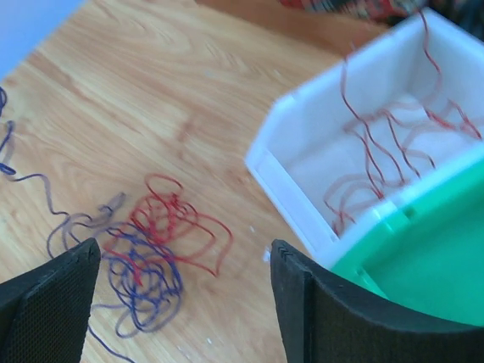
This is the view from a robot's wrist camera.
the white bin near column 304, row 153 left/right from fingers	right by 104mm
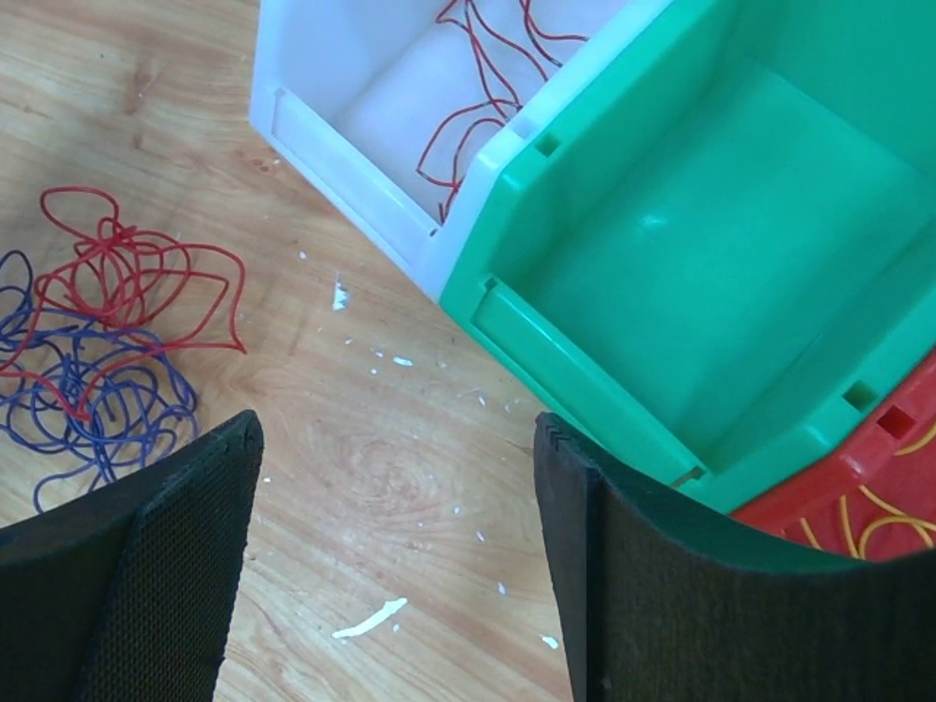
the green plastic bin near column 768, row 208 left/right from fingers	right by 144mm
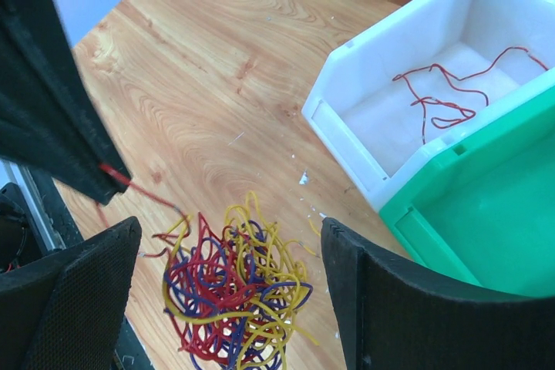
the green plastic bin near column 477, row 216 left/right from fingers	right by 190mm
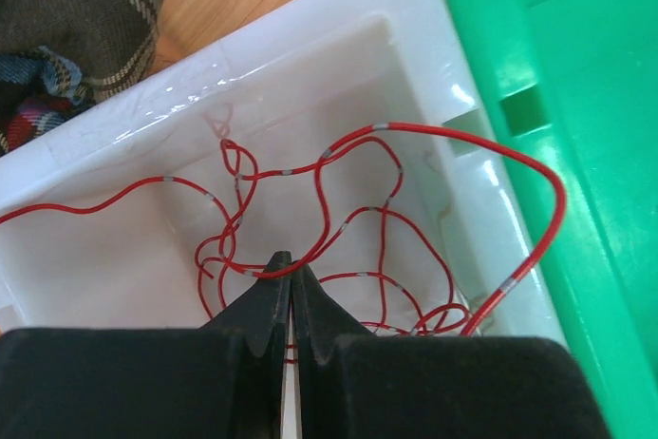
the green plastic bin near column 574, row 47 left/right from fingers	right by 92mm
